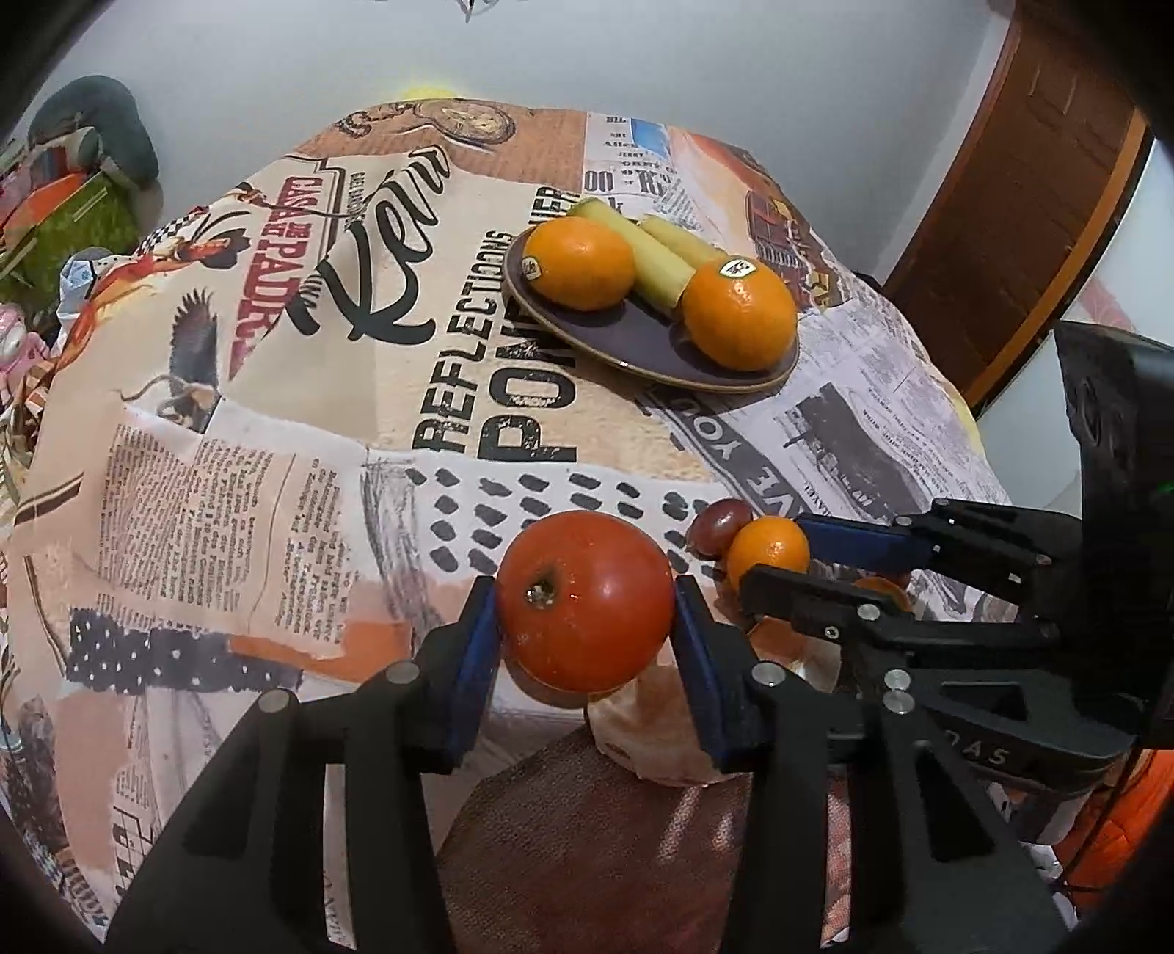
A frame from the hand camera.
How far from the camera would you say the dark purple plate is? 24.5 centimetres
